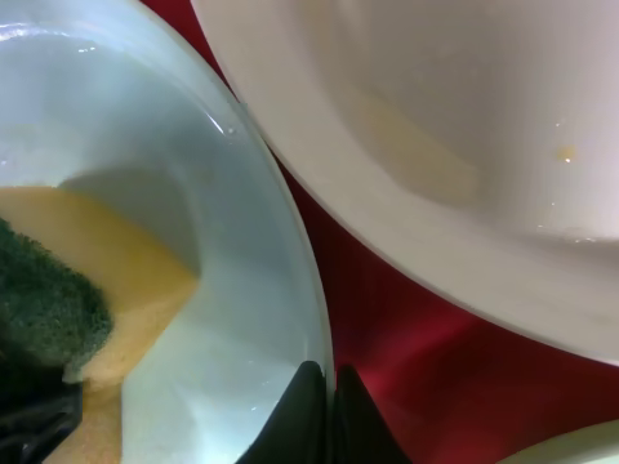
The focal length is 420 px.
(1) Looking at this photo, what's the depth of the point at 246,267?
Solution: 11.0 cm
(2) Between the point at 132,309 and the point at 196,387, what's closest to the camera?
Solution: the point at 132,309
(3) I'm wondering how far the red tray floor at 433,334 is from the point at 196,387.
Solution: 6.8 cm
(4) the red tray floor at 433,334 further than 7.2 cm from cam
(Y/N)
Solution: Y
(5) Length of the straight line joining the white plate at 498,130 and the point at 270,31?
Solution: 5.3 cm
